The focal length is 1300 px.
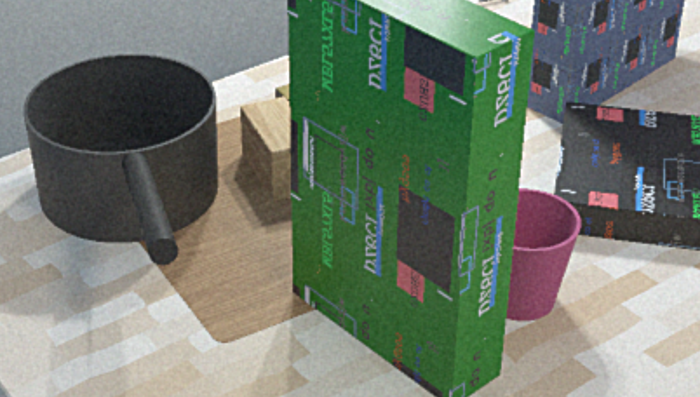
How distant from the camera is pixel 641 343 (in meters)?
1.03

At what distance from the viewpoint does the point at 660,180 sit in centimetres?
115.4

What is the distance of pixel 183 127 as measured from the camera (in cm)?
123.0

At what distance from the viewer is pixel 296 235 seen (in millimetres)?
1032

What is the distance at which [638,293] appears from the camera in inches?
42.50

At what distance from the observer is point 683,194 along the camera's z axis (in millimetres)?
1137

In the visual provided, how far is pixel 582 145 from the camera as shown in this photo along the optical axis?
1198mm

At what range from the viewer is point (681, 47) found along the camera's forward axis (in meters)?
1.42

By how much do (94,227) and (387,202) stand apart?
0.31 meters

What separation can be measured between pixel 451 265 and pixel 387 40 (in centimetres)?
16.2

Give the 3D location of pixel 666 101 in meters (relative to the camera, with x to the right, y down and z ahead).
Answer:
(0.316, -0.097, 1.324)

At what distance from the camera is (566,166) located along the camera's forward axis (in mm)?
1170

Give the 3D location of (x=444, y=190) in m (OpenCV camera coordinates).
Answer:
(0.063, -0.005, 0.869)

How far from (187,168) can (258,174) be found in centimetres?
10.6

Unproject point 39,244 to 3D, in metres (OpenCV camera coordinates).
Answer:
(-0.271, 0.040, 1.121)

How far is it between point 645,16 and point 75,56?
73.5 centimetres
